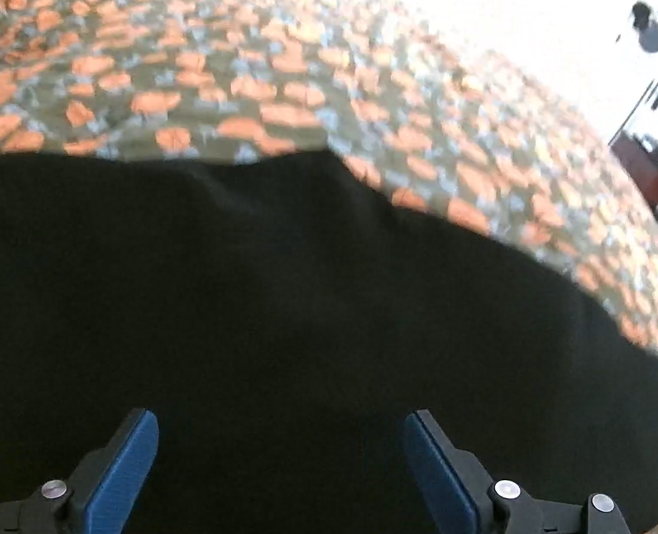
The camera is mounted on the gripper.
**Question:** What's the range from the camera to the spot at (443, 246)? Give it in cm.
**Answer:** Looks like 21.9 cm.

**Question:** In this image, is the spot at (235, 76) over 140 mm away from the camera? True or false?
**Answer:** true

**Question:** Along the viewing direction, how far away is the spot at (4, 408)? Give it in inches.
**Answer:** About 3.7 in from the camera.

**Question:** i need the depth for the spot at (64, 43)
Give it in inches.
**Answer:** Maybe 13.1 in.

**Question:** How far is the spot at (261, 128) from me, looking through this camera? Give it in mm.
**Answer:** It's about 282 mm away.

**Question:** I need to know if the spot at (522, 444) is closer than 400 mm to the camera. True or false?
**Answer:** true

